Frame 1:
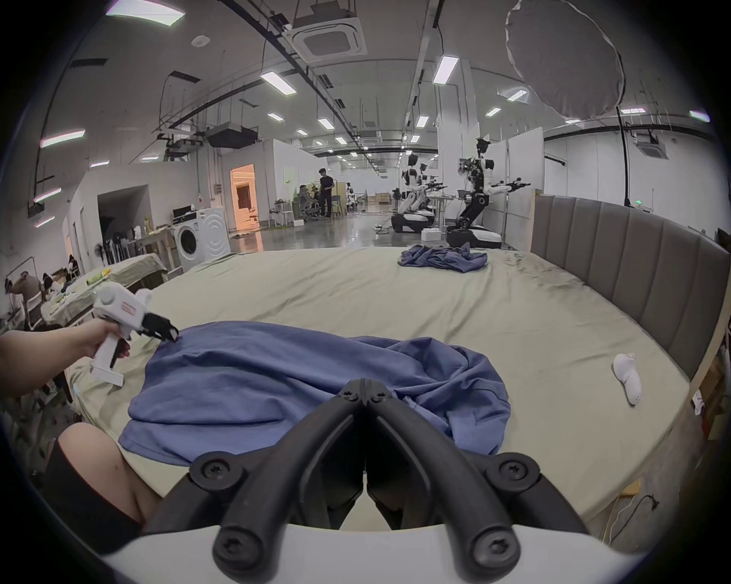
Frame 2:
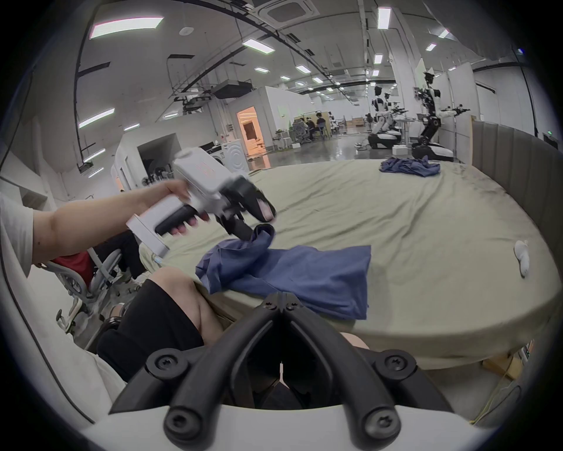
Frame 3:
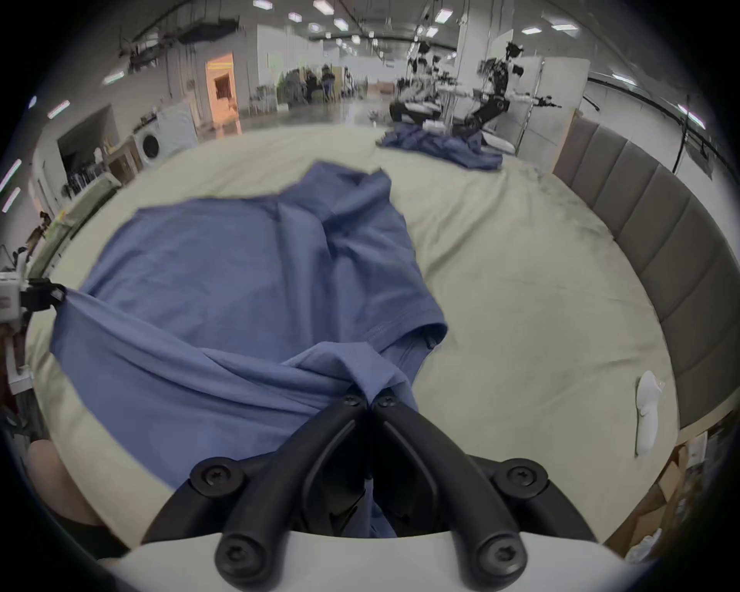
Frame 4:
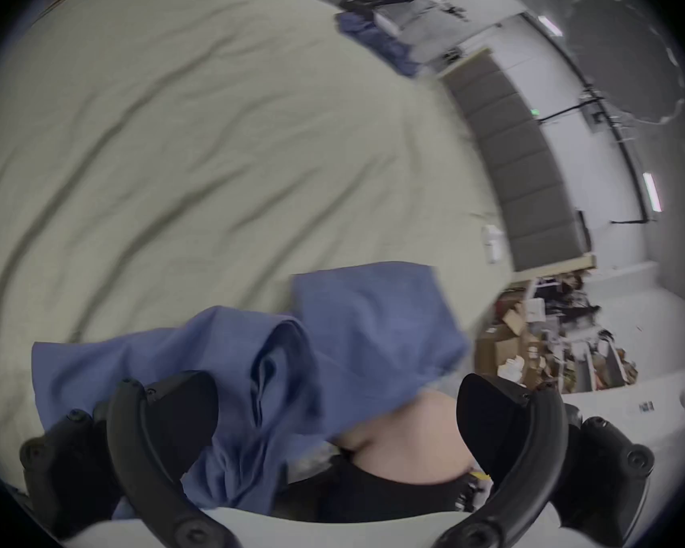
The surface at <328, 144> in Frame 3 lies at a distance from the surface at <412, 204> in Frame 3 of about 36.7 cm.
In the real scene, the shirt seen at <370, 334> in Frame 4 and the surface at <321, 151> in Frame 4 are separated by 22.8 cm, point to point.
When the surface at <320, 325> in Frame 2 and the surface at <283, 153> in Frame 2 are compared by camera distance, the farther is the surface at <283, 153> in Frame 2.
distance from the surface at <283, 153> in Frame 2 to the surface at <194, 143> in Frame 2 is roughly 431.8 cm
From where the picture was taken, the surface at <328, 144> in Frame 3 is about 48.6 cm away.
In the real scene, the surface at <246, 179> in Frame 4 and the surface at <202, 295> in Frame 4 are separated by 11.9 cm, point to point.
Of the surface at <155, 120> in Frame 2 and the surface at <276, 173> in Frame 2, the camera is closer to the surface at <276, 173> in Frame 2.
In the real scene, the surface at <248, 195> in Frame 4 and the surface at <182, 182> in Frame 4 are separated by 6.6 cm, point to point.
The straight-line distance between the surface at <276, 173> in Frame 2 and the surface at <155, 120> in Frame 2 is 752.6 cm.
